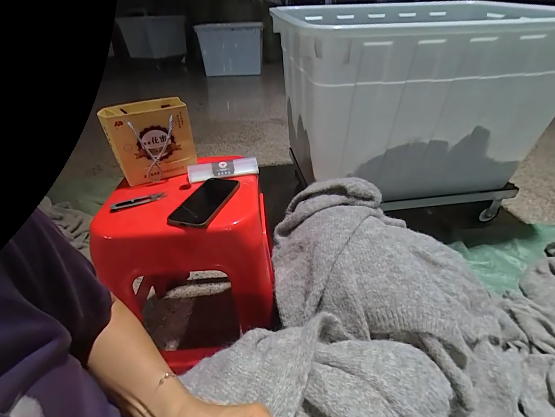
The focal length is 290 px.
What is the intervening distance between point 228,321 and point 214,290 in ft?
0.44

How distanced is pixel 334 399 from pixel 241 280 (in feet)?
0.83

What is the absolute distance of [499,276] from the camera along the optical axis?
0.96 metres

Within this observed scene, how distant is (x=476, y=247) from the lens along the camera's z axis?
1067mm

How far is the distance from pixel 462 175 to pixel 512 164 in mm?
175

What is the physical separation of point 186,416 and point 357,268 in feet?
1.16

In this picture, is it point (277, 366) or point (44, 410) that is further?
point (277, 366)

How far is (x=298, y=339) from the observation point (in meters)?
0.44

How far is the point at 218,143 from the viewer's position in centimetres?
188.1

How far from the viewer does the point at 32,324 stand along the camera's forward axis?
205mm

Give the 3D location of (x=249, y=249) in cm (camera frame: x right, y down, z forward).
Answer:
(-5.0, 7.4, 52.0)

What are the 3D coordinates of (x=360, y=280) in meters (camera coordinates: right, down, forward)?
(0.145, 0.126, 0.503)

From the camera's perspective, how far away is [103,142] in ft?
5.33

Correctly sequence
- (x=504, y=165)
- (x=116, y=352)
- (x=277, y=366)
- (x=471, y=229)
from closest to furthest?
1. (x=116, y=352)
2. (x=277, y=366)
3. (x=504, y=165)
4. (x=471, y=229)

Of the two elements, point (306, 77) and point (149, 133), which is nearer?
point (149, 133)

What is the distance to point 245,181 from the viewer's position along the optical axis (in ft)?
2.04

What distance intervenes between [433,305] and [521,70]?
746 mm

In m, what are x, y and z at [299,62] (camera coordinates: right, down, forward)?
(0.065, -0.433, 0.852)

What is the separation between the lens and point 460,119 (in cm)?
86.3

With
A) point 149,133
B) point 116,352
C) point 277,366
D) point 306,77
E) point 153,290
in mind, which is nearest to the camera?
point 116,352

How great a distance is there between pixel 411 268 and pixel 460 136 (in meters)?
0.62

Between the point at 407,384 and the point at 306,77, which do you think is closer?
the point at 407,384

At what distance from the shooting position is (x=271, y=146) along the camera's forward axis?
1765mm
